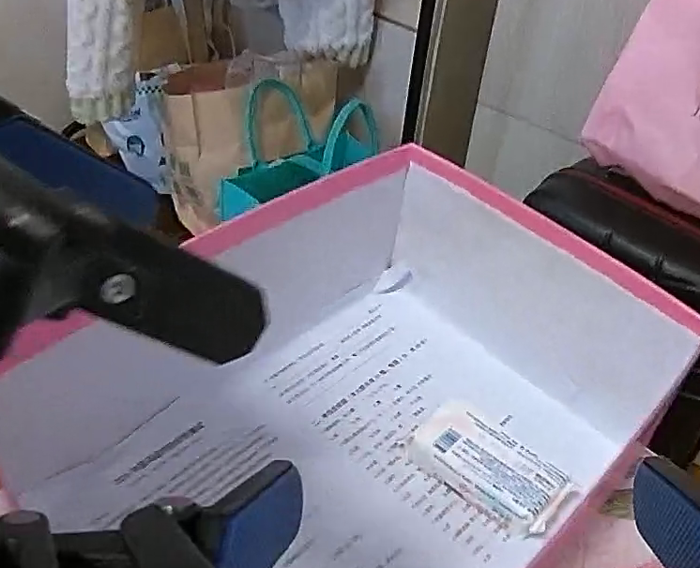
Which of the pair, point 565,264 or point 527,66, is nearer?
point 565,264

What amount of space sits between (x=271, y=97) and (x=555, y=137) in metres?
0.497

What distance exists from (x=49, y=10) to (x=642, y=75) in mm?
1309

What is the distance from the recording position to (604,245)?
2.704 feet

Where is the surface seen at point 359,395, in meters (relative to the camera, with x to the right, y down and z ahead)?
(0.005, 0.063, 0.395)

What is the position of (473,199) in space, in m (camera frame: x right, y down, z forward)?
(0.068, -0.048, 0.385)

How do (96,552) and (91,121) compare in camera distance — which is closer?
(96,552)

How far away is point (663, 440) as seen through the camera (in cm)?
88.8

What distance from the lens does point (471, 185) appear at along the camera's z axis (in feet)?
1.259

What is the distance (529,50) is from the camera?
0.998 m

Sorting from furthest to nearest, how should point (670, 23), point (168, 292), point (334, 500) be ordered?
point (670, 23) > point (334, 500) > point (168, 292)

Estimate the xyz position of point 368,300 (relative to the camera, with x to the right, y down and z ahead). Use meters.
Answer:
(0.012, 0.011, 0.453)

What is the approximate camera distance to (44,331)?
27.4 cm

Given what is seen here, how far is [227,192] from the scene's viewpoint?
3.658 feet

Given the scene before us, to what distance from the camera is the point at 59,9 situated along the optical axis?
146.2 cm

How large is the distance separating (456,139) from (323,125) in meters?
0.257

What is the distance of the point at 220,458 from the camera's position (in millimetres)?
354

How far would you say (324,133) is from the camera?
1.298 metres

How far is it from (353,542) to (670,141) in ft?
2.204

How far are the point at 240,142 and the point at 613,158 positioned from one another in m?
0.650

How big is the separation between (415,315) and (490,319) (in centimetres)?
5.4

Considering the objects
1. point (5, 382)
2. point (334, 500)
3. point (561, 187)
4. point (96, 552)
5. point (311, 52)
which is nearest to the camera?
point (96, 552)

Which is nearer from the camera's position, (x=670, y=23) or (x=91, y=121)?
(x=670, y=23)
